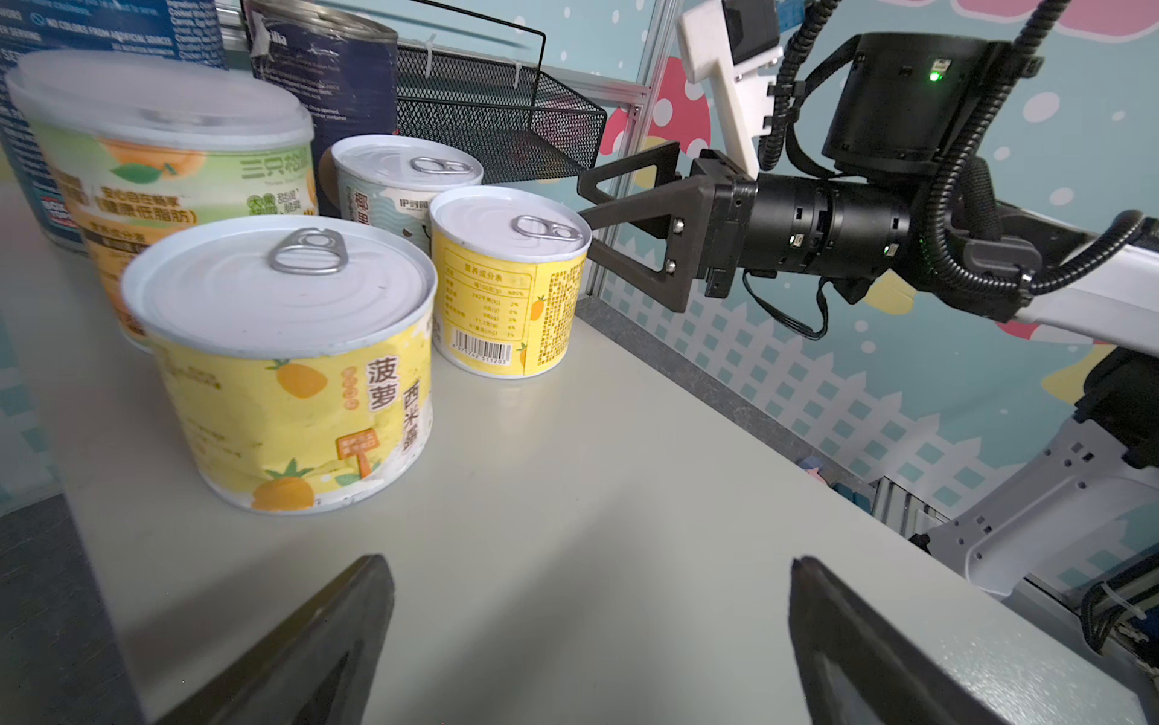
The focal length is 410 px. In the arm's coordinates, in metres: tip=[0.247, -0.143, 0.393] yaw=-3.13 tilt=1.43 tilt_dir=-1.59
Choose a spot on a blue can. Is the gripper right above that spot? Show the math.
Blue can: pixel (166, 28)
Spot straight below the gripper: (556, 654)
Error right in the image ≈ -0.187 m
Error up in the image ≈ 0.160 m
Image right, in the arm's axes = (cos(yaw), sin(yaw)) = (cos(-3.13), sin(-3.13)) = (-1.000, -0.012)
Image up, in the arm's axes = (-sin(yaw), cos(yaw)) = (0.012, -1.000)
Move = error right · image right + error up · image up = -0.187 · (-1.000, -0.012) + 0.160 · (0.012, -1.000) = (0.189, -0.158) m
Goal = tip + move = (0.247, -0.143) + (0.189, -0.158) = (0.436, -0.301) m
Length of the move = √(0.189² + (-0.158)²) = 0.246 m
Lined up (within 0.02 m)? 0.246 ≥ 0.02, so no
